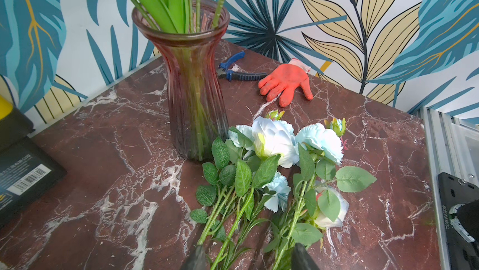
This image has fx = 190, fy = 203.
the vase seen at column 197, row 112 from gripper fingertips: 20.9 cm
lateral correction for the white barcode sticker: left: 30.3 cm
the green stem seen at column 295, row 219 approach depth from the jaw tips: 12.7 cm
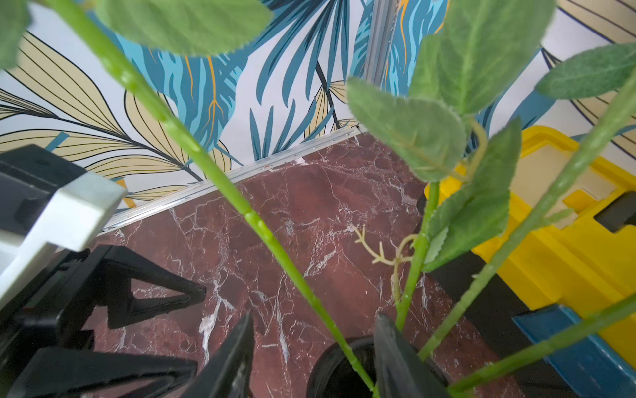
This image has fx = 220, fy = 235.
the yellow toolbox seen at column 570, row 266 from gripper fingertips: 22.0 cm
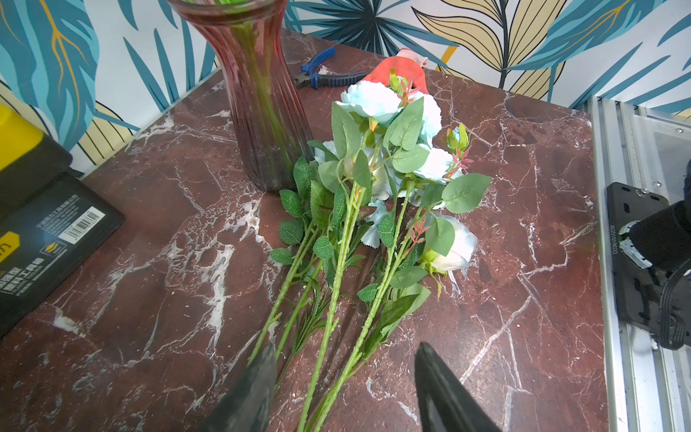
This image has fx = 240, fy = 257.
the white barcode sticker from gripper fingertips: 36.2 cm
